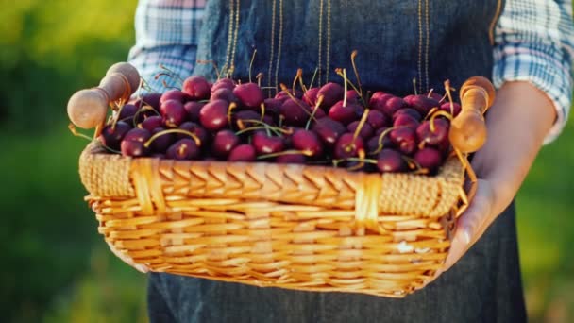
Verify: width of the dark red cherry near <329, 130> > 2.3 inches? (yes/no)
No.
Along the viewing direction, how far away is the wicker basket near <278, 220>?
40 inches.
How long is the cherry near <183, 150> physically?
1 inch.
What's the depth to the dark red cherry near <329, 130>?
41 inches.
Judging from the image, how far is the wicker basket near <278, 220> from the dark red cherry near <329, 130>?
4 inches.
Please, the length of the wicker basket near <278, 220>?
12 inches.
